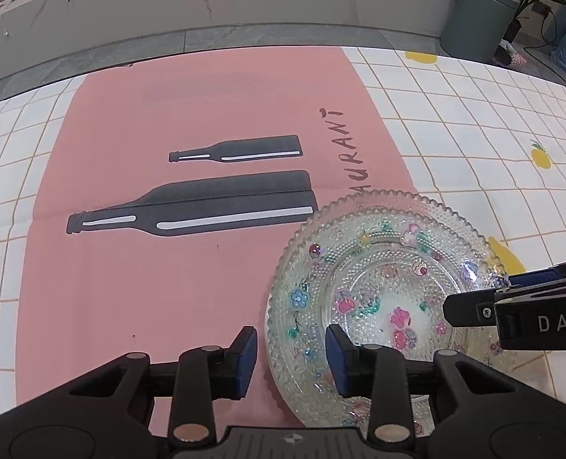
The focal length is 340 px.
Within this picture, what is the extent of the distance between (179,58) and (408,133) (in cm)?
25.2

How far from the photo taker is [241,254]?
0.212 meters

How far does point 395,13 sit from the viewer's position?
120.6 centimetres

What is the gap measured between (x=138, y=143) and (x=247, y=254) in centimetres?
13.7

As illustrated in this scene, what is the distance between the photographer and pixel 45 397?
5.8 centimetres

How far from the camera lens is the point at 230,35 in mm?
1132

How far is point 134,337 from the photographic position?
0.179m

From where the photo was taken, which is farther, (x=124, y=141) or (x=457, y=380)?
(x=124, y=141)

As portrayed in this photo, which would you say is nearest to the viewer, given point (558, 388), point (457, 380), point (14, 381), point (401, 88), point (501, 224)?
point (457, 380)

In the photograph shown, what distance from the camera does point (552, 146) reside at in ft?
1.059

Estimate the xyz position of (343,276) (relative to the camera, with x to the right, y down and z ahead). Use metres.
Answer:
(0.035, 0.027, 0.194)

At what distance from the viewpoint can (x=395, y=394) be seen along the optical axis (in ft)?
0.231

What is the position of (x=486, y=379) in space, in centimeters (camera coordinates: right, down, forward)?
(5.5, 4.0, 7.4)

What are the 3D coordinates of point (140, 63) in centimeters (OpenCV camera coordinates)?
(-15.9, -18.8, 32.7)

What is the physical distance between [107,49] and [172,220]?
126.6cm

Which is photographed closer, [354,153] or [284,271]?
[284,271]

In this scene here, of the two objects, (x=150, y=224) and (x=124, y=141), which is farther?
(x=124, y=141)

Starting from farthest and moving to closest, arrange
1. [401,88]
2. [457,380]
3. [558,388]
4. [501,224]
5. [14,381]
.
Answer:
[401,88], [501,224], [558,388], [14,381], [457,380]

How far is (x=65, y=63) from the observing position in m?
1.028

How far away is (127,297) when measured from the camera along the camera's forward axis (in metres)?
0.191

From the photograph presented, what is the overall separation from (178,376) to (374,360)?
59mm

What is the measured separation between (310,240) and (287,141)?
0.350 ft

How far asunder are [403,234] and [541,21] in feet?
8.063
